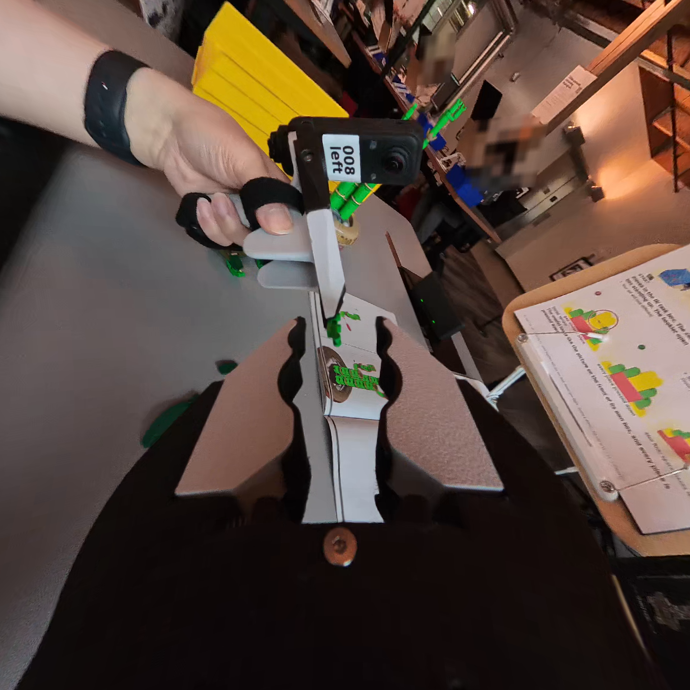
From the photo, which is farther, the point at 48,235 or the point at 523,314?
the point at 523,314

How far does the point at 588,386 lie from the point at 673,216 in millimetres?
7433

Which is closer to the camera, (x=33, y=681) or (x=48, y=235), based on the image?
(x=33, y=681)

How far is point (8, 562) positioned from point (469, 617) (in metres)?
0.201

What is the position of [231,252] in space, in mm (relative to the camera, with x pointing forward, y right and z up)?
(305, -120, 97)

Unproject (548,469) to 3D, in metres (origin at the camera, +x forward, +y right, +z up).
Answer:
(0.067, 0.047, -0.029)

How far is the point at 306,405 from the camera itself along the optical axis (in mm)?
283

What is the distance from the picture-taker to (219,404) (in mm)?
85

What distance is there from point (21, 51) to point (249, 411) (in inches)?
10.62

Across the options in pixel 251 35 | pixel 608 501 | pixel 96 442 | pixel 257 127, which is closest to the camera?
pixel 96 442

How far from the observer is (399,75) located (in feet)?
11.056

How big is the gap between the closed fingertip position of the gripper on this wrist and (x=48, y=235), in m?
0.231

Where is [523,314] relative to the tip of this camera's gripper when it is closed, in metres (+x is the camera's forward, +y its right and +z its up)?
(0.272, 0.264, 0.031)

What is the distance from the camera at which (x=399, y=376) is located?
0.096 meters

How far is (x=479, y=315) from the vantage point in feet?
11.646

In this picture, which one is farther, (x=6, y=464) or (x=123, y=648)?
(x=6, y=464)

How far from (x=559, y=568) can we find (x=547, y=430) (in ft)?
12.375

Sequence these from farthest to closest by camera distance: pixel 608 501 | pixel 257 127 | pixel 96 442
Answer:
1. pixel 257 127
2. pixel 608 501
3. pixel 96 442

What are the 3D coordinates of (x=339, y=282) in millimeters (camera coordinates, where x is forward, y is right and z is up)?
(172, -4, 37)

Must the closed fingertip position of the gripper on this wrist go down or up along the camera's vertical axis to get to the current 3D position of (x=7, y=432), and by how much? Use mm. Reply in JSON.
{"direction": "down", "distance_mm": 58}

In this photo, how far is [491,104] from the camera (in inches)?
76.99

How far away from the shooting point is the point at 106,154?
277 mm

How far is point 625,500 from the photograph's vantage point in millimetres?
305

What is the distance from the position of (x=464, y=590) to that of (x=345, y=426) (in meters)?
0.256

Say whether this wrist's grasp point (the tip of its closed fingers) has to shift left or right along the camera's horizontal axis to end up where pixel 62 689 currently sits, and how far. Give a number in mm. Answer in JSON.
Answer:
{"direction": "left", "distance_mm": 34}

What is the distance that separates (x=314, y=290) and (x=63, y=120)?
0.661 feet

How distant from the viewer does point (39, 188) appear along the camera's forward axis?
0.211m
